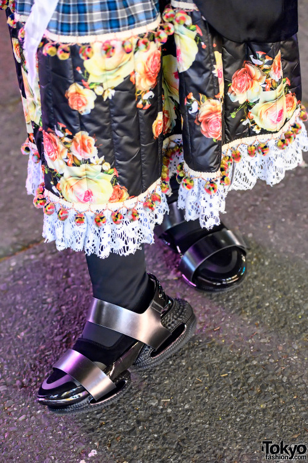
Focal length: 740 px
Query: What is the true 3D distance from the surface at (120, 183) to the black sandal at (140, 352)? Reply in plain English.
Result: It comes to 261 mm.
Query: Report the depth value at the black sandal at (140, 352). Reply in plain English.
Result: 998 mm.
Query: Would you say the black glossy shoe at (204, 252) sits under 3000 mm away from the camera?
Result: Yes
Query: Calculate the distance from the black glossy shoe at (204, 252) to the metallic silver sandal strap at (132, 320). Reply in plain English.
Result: That's roughly 179 mm.
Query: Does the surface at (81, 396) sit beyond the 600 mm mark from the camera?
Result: Yes
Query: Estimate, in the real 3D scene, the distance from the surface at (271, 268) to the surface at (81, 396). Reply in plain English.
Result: About 376 mm.
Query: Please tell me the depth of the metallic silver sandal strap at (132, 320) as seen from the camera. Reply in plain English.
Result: The depth is 966 mm.
